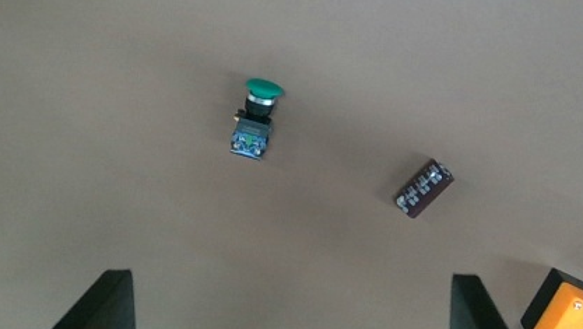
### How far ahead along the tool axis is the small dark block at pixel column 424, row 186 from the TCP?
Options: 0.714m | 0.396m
0.396m

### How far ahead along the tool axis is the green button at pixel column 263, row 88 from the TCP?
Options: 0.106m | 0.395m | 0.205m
0.395m

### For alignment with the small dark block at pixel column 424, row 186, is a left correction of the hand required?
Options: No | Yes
No

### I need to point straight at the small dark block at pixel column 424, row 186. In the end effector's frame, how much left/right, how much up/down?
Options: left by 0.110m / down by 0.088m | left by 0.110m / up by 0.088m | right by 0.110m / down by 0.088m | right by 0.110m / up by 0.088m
right by 0.110m / down by 0.088m

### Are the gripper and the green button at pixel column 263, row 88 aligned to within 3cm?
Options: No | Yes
No

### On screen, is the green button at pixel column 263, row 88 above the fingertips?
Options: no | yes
yes

